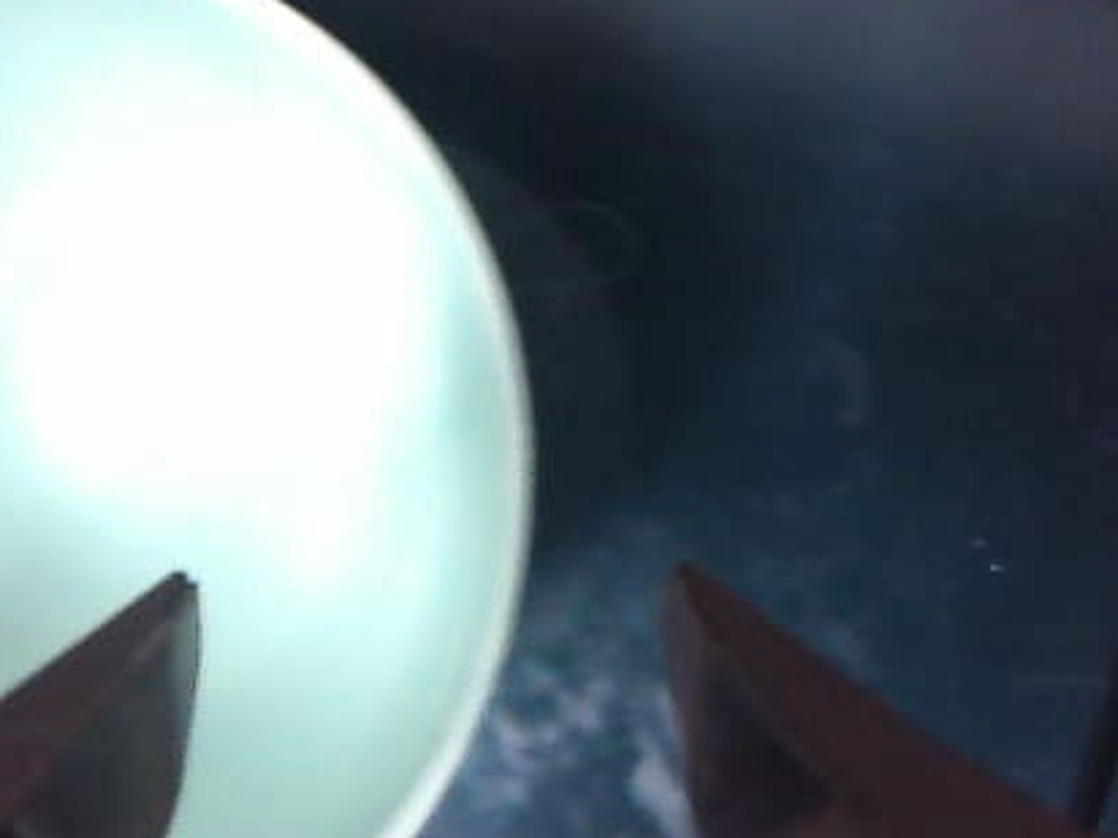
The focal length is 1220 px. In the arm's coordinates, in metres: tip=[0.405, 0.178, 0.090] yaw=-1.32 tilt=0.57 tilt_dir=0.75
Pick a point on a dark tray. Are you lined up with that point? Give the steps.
Dark tray: pixel (858, 155)
Where the gripper would land: (454, 602)
Error right in the image ≈ 0.044 m
Error up in the image ≈ 0.057 m
Image right, in the arm's axes = (cos(yaw), sin(yaw)) = (cos(-1.32), sin(-1.32)) = (0.248, -0.969)
Image up, in the arm's axes = (-sin(yaw), cos(yaw)) = (0.969, 0.248)
Move = error right × image right + error up × image up = 0.044 × (0.248, -0.969) + 0.057 × (0.969, 0.248) = (0.066, -0.028) m
Goal = tip + move = (0.405, 0.178) + (0.066, -0.028) = (0.471, 0.150) m
Length of the move = √(0.066² + (-0.028)²) = 0.072 m
Lined up (within 0.02 m)? 0.072 ≥ 0.02, so no
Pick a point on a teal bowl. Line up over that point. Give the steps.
Teal bowl: pixel (14, 277)
Where the gripper would land: (454, 602)
Error right in the image ≈ -0.075 m
Error up in the image ≈ 0.041 m
Image right, in the arm's axes = (cos(yaw), sin(yaw)) = (cos(-1.32), sin(-1.32)) = (0.248, -0.969)
Image up, in the arm's axes = (-sin(yaw), cos(yaw)) = (0.969, 0.248)
Move = error right × image right + error up × image up = -0.075 × (0.248, -0.969) + 0.041 × (0.969, 0.248) = (0.021, 0.083) m
Goal = tip + move = (0.405, 0.178) + (0.021, 0.083) = (0.426, 0.261) m
Length of the move = √(0.021² + 0.083²) = 0.086 m
Lined up before moving (within 0.02 m)? 0.086 ≥ 0.02, so no
